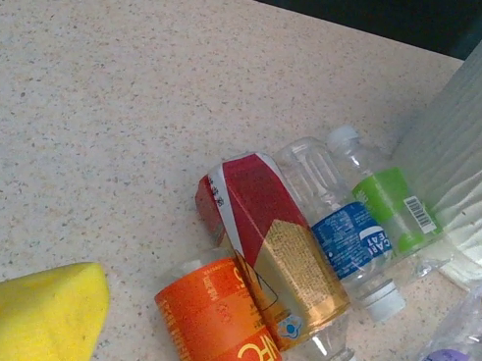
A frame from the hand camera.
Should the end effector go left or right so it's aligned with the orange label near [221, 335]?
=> Looks like left.
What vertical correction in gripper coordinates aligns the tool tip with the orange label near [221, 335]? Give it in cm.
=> It's 13.5 cm down in the gripper's frame.
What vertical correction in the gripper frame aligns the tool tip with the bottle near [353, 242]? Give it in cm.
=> Shift 13.2 cm down.
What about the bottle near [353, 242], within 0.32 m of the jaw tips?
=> yes
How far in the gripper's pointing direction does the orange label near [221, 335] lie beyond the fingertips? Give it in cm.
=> I'd say 8.4 cm.
